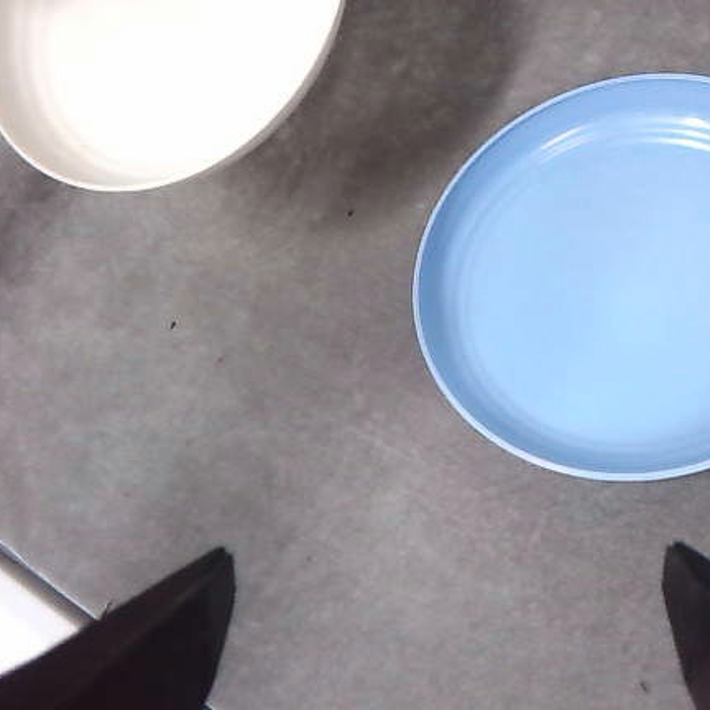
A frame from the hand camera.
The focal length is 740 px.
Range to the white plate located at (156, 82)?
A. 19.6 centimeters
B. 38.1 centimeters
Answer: B.
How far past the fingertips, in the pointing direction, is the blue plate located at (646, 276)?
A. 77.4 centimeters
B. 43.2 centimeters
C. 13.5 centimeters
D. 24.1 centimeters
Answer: D.
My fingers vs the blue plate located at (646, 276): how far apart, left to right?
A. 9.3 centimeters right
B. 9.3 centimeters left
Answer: A.
